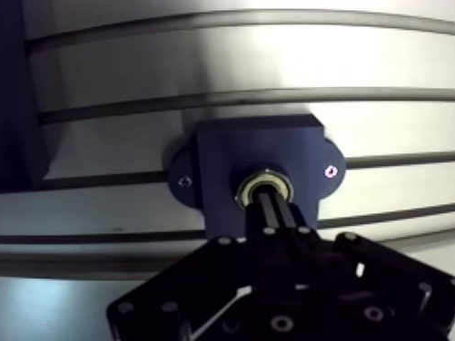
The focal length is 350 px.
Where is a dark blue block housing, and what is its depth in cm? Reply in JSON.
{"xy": [225, 150], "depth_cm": 20.0}
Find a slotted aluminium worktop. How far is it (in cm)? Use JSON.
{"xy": [425, 122], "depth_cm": 21.6}
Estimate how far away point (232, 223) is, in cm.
22.0
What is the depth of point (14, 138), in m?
0.213
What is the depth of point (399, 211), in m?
0.254
